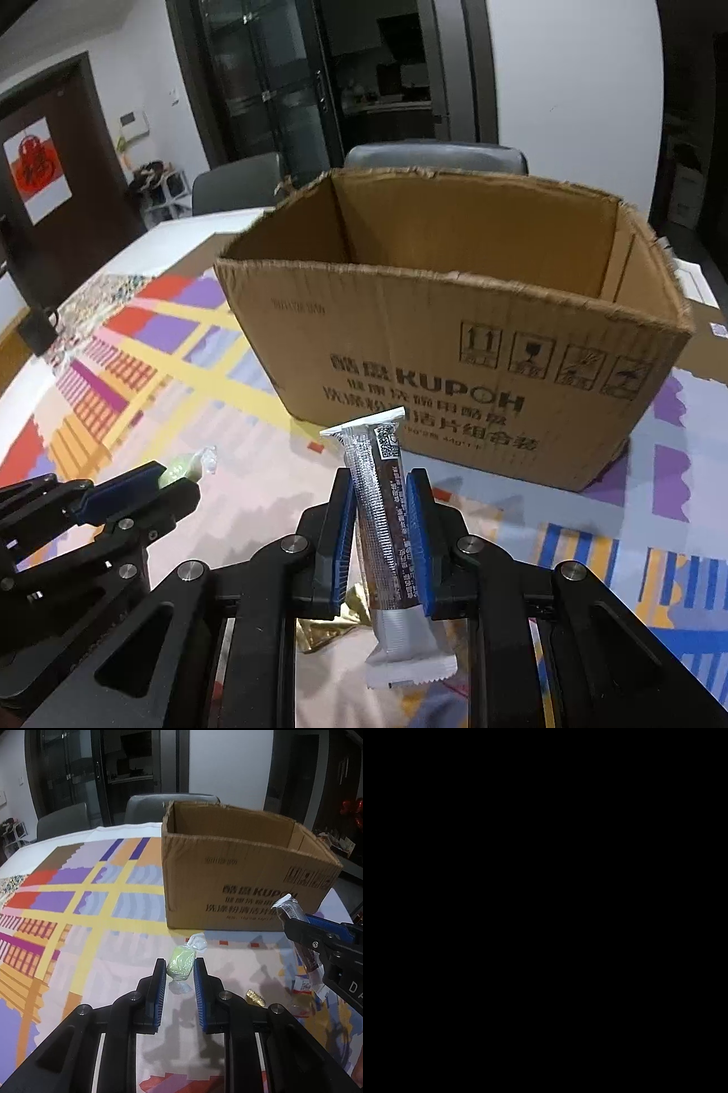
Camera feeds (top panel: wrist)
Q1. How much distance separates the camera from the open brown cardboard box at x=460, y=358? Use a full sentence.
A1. Relative to the camera, the open brown cardboard box at x=460, y=358 sits at a depth of 0.145 meters.

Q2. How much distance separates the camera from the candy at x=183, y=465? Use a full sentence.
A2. Relative to the camera, the candy at x=183, y=465 sits at a depth of 0.150 meters.

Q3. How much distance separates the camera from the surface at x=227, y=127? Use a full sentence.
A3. Relative to the camera, the surface at x=227, y=127 sits at a depth of 1.516 meters.

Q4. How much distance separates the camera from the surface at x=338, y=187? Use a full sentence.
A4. Relative to the camera, the surface at x=338, y=187 sits at a depth of 0.259 meters.

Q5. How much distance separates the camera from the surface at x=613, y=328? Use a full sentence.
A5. Relative to the camera, the surface at x=613, y=328 sits at a depth of 0.098 meters.

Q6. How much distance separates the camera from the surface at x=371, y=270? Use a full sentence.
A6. Relative to the camera, the surface at x=371, y=270 sits at a depth of 0.131 meters.

